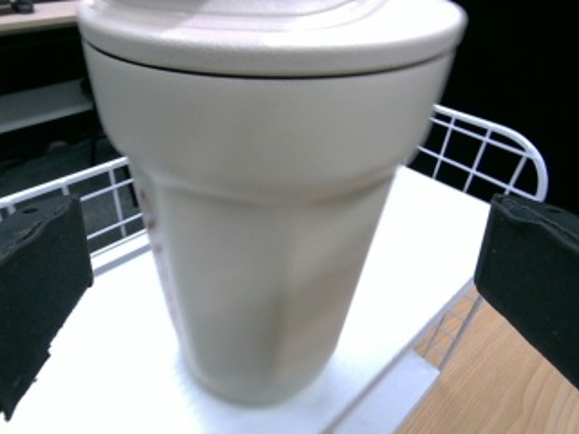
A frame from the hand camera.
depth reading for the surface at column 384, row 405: 35.6 centimeters
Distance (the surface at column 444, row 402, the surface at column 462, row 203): 20.9 centimeters
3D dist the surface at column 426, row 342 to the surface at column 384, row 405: 10.2 centimeters
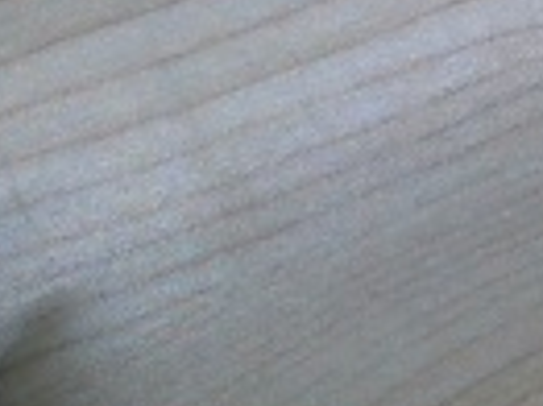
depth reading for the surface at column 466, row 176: 10.3 centimeters
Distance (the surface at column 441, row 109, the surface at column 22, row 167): 5.0 centimeters
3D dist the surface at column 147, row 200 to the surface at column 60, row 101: 1.7 centimeters
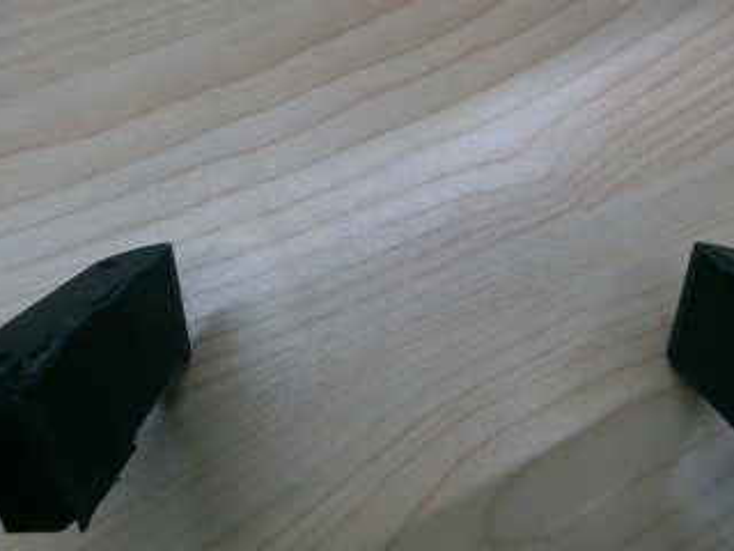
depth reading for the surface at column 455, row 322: 9.7 centimeters
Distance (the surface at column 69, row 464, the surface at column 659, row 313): 10.1 centimeters
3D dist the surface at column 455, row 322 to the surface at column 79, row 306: 6.3 centimeters
